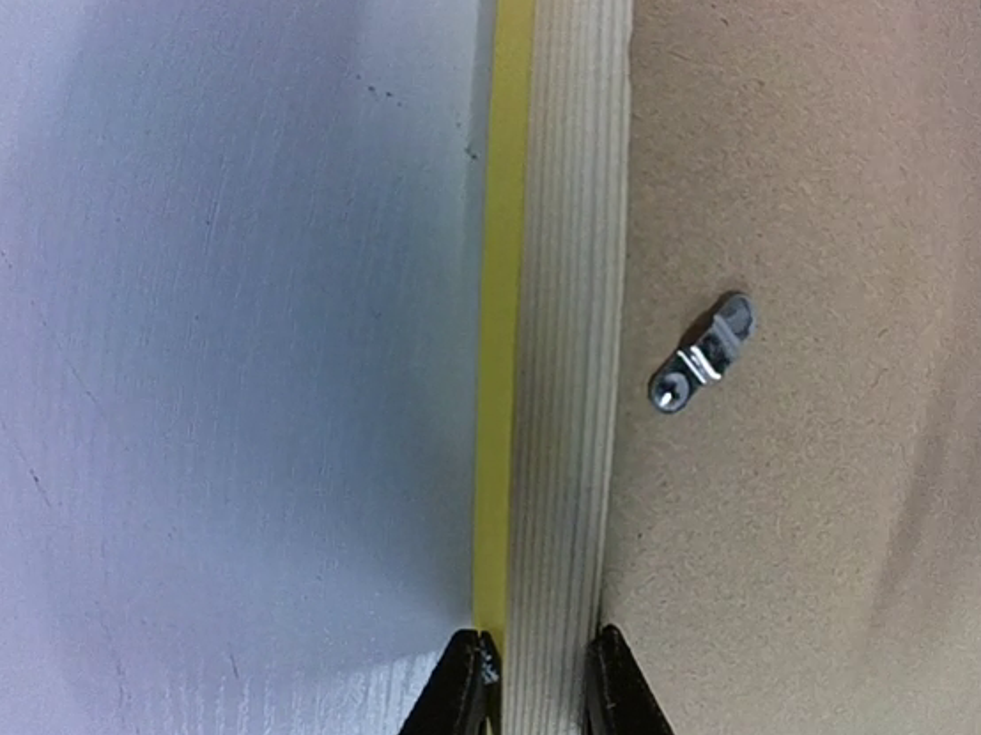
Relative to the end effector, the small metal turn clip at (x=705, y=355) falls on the right.
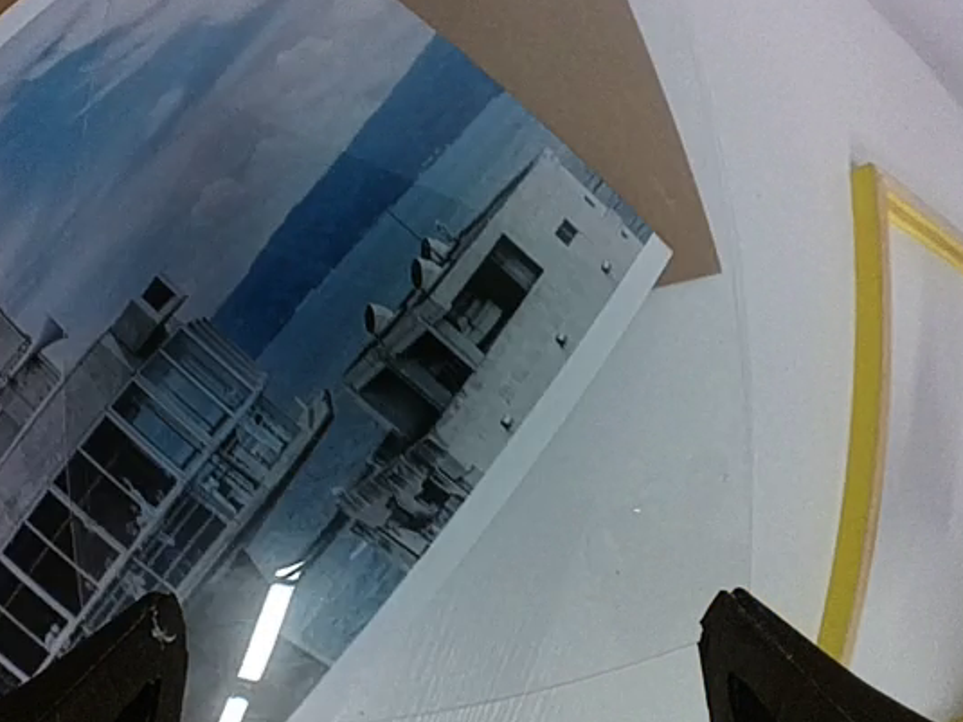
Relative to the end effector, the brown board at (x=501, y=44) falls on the right.
